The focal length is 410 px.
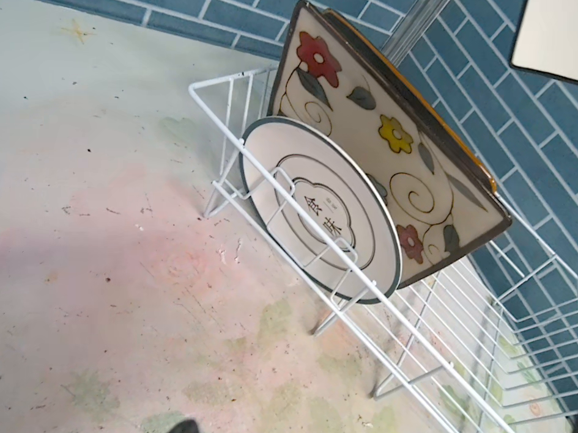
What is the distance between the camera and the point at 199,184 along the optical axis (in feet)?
1.464

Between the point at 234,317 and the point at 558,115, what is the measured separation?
0.520 m

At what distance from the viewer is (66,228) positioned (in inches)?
14.29

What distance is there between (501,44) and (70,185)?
1.984ft

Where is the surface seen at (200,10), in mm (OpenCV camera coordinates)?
(-111, -257, 581)

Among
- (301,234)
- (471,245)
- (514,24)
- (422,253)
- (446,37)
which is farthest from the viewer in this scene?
(446,37)

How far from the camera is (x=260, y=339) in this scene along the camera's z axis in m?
0.381

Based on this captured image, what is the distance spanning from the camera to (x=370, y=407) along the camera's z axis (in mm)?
393

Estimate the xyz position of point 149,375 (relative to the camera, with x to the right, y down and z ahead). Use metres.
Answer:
(-0.093, 0.104, 0.327)

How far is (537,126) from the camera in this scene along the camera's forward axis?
56.3 centimetres

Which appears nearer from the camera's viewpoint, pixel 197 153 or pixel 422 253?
pixel 422 253

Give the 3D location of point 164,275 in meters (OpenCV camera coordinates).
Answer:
(-0.097, 0.045, 0.375)

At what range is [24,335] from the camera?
0.310 m

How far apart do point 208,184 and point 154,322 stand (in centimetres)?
14.7

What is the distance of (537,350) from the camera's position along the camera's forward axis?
1.931 feet

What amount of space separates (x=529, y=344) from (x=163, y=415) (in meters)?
0.548

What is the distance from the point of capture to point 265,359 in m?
0.372

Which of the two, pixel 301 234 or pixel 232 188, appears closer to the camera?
pixel 301 234

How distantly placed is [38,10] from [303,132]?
326 millimetres

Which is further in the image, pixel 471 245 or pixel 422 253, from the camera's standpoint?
pixel 422 253

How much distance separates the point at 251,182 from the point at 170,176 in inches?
3.18

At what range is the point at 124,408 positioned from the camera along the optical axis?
0.310 metres

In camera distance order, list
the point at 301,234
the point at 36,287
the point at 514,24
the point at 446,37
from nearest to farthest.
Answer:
the point at 36,287
the point at 301,234
the point at 514,24
the point at 446,37
